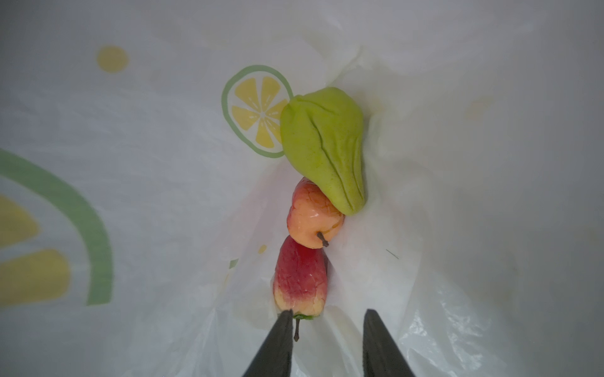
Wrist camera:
Q: Sideways and up-down adjustment to point the claw at the green fruit? I need it in meters.
A: Right: 0.011 metres and up: 0.065 metres
Q: how far do I still have to push forward to be even with the green fruit
I need it in meters.
A: 0.080 metres
